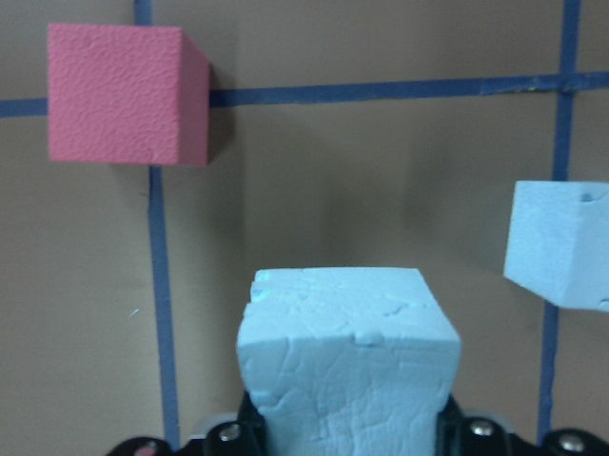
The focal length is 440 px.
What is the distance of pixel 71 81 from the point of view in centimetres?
19.5

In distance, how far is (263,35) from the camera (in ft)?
0.825

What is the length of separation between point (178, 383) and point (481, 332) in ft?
0.630

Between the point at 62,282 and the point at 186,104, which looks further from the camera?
the point at 62,282

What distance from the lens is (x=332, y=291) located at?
14.1 centimetres

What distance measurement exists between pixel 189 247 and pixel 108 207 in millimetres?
53

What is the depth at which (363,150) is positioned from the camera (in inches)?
10.22

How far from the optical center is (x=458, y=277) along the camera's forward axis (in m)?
0.270

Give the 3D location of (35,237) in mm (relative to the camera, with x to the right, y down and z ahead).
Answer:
(-163, 4, 264)

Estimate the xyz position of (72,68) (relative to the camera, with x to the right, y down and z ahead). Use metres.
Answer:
(-0.103, -0.071, 0.194)

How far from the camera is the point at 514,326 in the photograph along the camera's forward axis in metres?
0.274

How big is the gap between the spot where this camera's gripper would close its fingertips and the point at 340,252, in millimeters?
116

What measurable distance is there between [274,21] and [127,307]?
0.191 m

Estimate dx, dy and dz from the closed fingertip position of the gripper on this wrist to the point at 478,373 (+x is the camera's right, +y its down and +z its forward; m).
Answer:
(0.095, 0.033, 0.117)

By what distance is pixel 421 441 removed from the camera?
4.74 inches

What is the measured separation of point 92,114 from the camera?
19.7cm

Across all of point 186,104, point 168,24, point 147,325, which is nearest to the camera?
point 186,104

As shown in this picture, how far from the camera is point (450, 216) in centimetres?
26.5

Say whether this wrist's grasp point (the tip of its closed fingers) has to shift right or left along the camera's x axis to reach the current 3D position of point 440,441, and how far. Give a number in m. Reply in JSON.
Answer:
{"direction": "right", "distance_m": 0.023}

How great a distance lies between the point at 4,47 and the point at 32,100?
1.30 inches

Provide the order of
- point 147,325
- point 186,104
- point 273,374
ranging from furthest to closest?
point 147,325, point 186,104, point 273,374

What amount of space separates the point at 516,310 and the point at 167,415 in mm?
228

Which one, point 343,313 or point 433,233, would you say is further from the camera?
point 433,233

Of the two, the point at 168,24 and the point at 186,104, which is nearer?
the point at 186,104

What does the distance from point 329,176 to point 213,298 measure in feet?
0.337

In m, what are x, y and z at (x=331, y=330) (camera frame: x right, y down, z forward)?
(0.006, 0.026, 0.115)

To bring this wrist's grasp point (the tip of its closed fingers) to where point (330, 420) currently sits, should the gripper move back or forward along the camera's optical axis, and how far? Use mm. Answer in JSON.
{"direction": "back", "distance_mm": 43}
